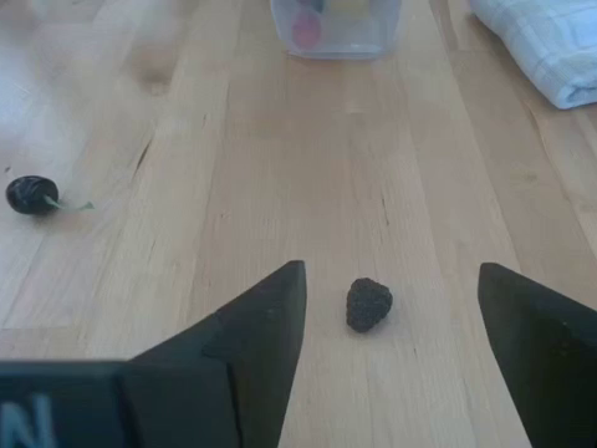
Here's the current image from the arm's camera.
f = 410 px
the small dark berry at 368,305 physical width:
22 mm.
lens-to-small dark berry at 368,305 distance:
208 mm.
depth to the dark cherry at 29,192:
238 mm.
